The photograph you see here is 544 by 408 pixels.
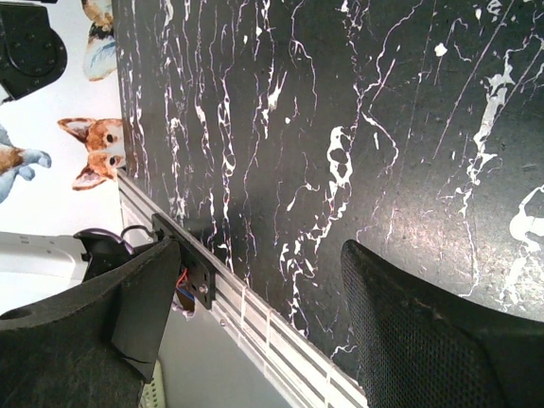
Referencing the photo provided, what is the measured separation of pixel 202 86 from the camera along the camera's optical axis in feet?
1.358

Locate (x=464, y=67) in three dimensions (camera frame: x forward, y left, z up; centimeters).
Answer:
(19.0, -9.9, 7.0)

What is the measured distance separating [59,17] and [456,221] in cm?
70.5

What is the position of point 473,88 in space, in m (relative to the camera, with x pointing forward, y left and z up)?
(0.189, -0.103, 0.059)

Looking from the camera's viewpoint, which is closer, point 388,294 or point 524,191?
point 388,294

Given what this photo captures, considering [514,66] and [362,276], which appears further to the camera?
[514,66]

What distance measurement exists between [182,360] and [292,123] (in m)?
0.540

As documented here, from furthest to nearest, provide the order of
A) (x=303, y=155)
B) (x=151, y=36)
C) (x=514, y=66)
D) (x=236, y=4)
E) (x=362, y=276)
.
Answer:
(x=151, y=36), (x=236, y=4), (x=303, y=155), (x=514, y=66), (x=362, y=276)

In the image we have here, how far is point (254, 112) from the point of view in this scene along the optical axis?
0.345m

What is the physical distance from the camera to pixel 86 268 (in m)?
0.445

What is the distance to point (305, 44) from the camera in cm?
27.6

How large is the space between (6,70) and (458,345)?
382 mm

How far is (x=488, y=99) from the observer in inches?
7.25

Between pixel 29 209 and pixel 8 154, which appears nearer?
pixel 8 154

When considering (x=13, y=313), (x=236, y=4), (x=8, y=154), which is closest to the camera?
(x=13, y=313)

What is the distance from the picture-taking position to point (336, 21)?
24.8cm

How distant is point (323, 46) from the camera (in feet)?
0.862

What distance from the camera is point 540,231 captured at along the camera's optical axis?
0.178 metres

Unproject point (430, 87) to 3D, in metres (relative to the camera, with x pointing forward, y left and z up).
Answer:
(0.206, -0.089, 0.065)

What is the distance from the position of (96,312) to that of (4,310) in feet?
2.681

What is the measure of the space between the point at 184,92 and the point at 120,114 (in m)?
0.350

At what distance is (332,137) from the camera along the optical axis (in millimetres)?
273

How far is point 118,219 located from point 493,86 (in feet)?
2.569
